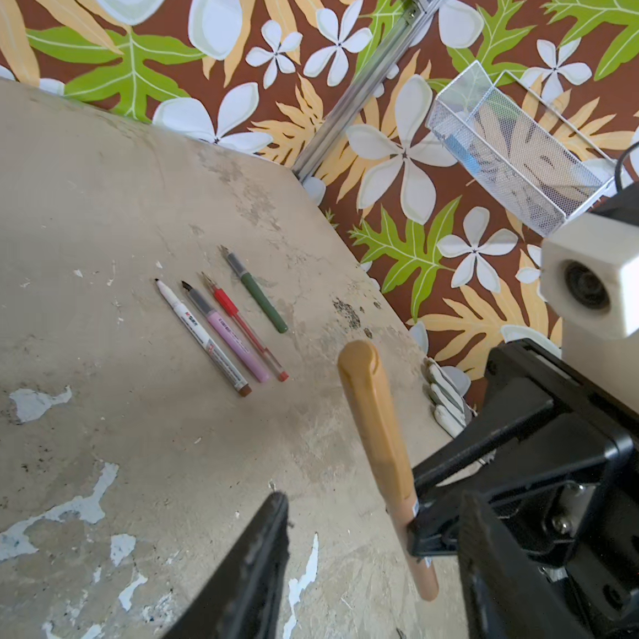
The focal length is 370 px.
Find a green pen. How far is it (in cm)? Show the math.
Location: (242, 272)
Edge pixels: (222, 245), (286, 332)
Span in pixels = √((286 − 222)² + (332 − 245)²) = 108 px
Real span ≈ 12.8 cm
Distance = focal length × real span / span in pixels = 370 × 12.8 / 108 = 43.9 cm
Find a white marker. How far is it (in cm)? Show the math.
Location: (187, 316)
Edge pixels: (157, 278), (248, 393)
Span in pixels = √((248 − 157)² + (393 − 278)²) = 147 px
Real span ≈ 13.1 cm
Distance = focal length × real span / span in pixels = 370 × 13.1 / 147 = 33.0 cm
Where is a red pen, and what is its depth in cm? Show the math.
Location: (223, 300)
Edge pixels: (202, 272), (286, 379)
Span in pixels = √((286 − 202)² + (379 − 272)²) = 136 px
Real span ≈ 14.0 cm
Distance = focal length × real span / span in pixels = 370 × 14.0 / 136 = 38.1 cm
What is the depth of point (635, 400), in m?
0.147
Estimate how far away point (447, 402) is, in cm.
60.3
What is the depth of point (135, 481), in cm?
23.9
